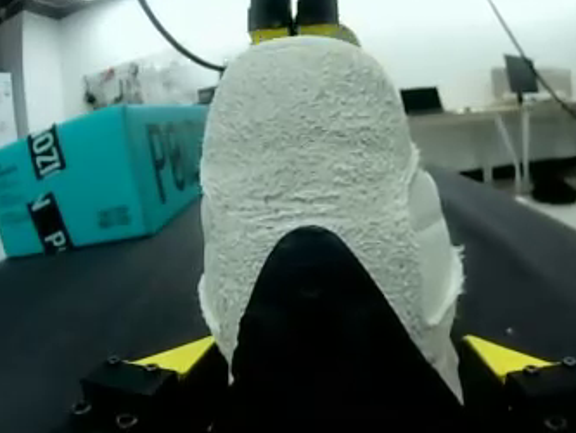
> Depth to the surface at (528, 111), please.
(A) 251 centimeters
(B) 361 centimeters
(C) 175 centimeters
(A)
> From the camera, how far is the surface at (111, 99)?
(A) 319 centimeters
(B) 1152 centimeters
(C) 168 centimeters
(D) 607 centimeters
(A)
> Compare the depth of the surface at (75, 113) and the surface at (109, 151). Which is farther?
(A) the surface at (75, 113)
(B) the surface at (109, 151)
(A)
